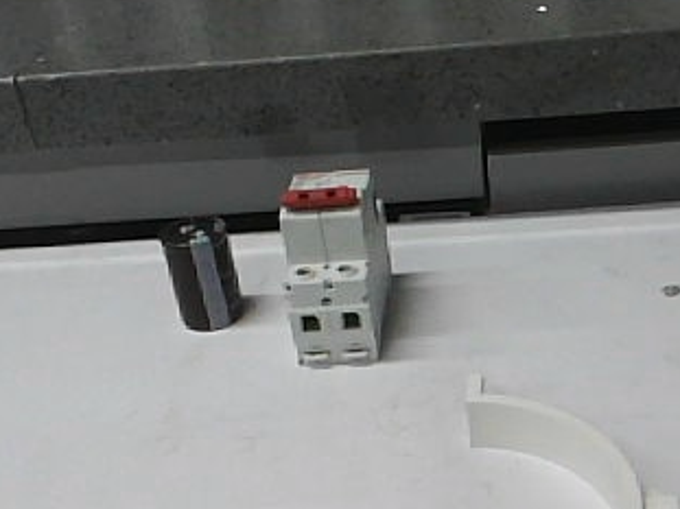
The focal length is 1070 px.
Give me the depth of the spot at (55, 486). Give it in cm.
Around 42.0 cm.
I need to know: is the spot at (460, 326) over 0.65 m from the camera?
nope
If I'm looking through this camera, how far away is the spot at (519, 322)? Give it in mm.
I'd estimate 476 mm.
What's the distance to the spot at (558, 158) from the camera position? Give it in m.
Its depth is about 0.559 m.
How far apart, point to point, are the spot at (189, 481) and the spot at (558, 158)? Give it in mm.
roughly 265 mm
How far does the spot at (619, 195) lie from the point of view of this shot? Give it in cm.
About 56.4 cm.
